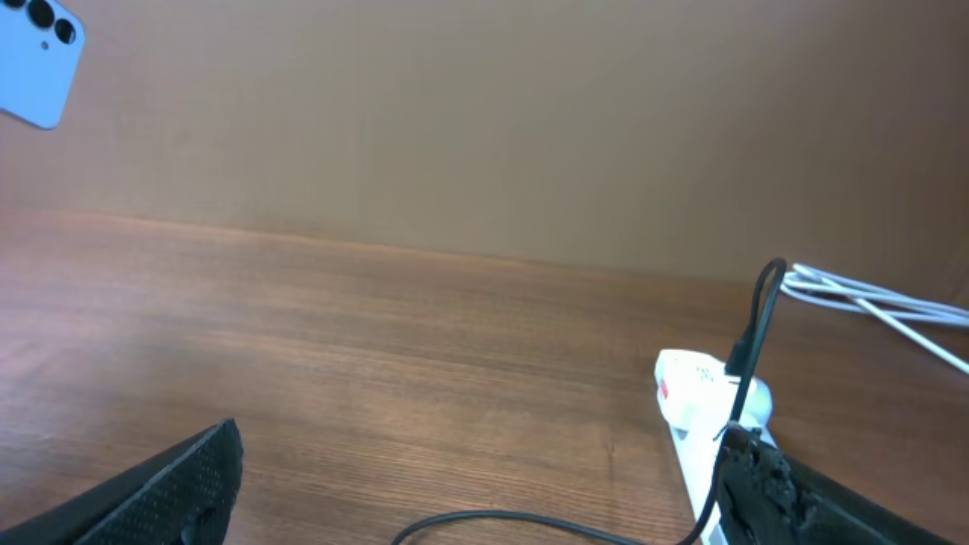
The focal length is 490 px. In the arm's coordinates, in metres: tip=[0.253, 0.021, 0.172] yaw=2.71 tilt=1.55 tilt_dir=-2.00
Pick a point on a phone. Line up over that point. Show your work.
Phone: at (41, 31)
Where the gripper would land: below the picture
Error right in the picture ≈ -0.245 m
Error up in the picture ≈ 0.223 m
Picture right, in the arm's axes = (cos(yaw), sin(yaw)) = (cos(2.71), sin(2.71)) = (-0.908, 0.418)
Picture up, in the arm's axes = (-sin(yaw), cos(yaw)) = (-0.418, -0.908)
Move = error right × picture right + error up × picture up = -0.245 × (-0.908, 0.418) + 0.223 × (-0.418, -0.908) = (0.129, -0.305) m
Goal = tip + move = (0.253, 0.021) + (0.129, -0.305) = (0.382, -0.284) m
Distance to move = √(0.129² + (-0.305)²) = 0.331 m
Lined up already (within 0.02 m)? 0.331 ≥ 0.02, so no
